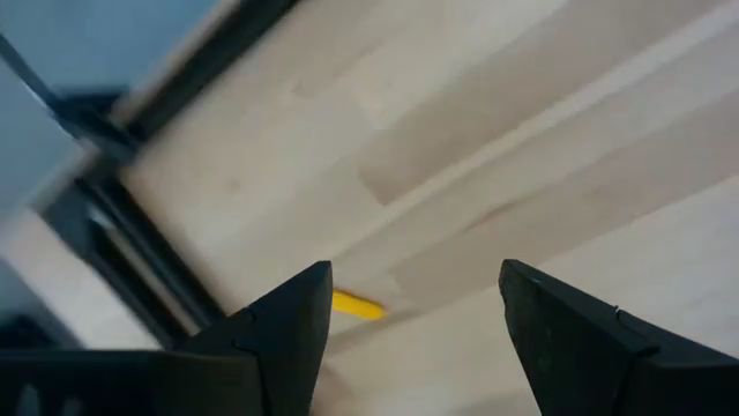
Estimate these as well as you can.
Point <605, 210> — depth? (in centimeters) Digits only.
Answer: 25
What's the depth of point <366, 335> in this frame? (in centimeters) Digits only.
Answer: 32
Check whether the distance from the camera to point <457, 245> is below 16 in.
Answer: Yes
